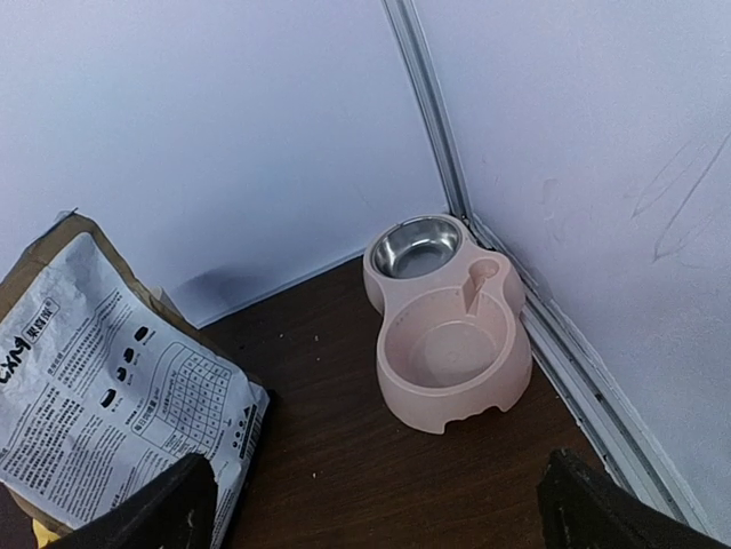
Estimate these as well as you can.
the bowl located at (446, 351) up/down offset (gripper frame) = down: 148 millimetres
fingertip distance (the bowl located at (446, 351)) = 315 millimetres
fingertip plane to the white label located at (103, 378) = 134 millimetres
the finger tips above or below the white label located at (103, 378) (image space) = below
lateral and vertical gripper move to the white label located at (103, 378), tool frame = left: 217 millimetres, then down: 92 millimetres
